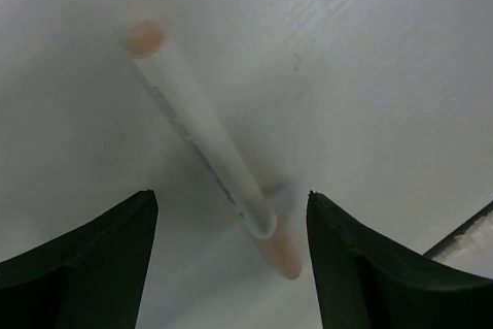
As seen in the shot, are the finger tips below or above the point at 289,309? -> The finger tips appear above the point at 289,309 in the shot.
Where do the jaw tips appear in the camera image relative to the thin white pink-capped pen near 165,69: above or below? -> In the camera image, the jaw tips are below the thin white pink-capped pen near 165,69.
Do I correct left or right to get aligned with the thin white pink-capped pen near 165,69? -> Left, that's it.
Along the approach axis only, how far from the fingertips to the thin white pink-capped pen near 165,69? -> 1.8 centimetres or so.
